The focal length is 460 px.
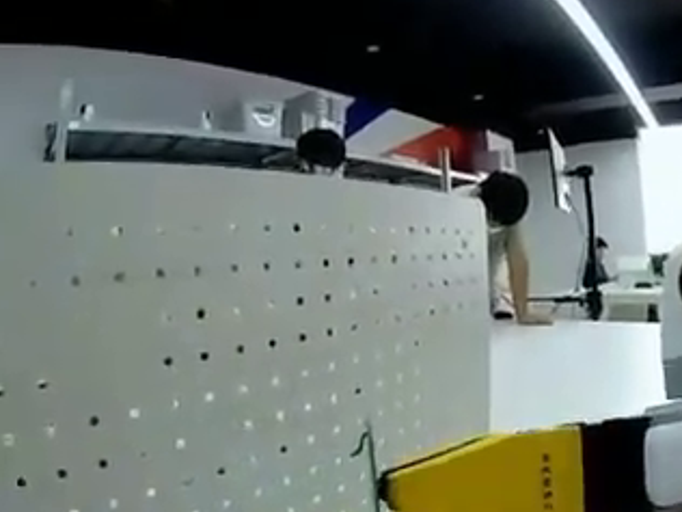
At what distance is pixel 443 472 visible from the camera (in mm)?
98

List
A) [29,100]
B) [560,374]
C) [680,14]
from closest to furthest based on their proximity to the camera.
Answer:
[560,374]
[29,100]
[680,14]

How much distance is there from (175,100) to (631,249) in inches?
190.44

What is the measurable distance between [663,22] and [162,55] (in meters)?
3.858

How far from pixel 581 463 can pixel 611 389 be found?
38.33 inches

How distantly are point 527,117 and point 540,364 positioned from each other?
4.351 meters

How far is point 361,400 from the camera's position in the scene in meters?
0.357

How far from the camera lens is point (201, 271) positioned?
0.886 ft

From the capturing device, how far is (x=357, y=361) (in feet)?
1.167

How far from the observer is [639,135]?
15.046 feet

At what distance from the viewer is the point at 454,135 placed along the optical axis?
452.5cm

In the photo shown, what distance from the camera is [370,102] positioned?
389.8 cm

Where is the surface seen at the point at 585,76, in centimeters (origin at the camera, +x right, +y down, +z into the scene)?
(240.0, -186.9, 386.3)

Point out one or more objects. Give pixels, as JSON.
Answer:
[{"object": "person", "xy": [503, 243]}]

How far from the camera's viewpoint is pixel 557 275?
4.738 metres

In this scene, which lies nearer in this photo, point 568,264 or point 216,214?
point 216,214

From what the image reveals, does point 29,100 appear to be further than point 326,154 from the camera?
Yes

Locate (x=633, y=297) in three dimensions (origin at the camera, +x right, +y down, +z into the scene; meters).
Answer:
(2.193, 0.259, 2.923)
